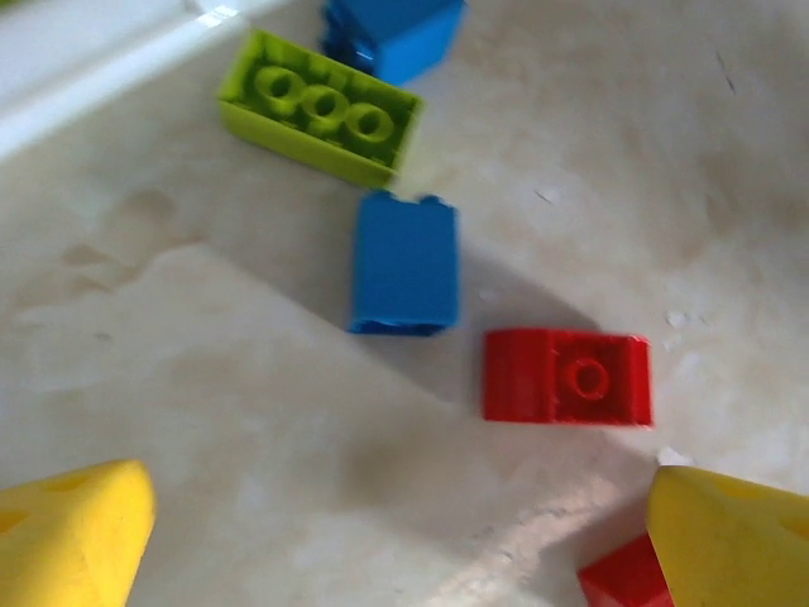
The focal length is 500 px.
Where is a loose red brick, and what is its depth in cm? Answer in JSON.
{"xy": [568, 376], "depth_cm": 16.7}
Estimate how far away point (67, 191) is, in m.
0.168
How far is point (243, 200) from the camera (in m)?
0.179
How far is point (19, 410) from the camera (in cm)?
15.3
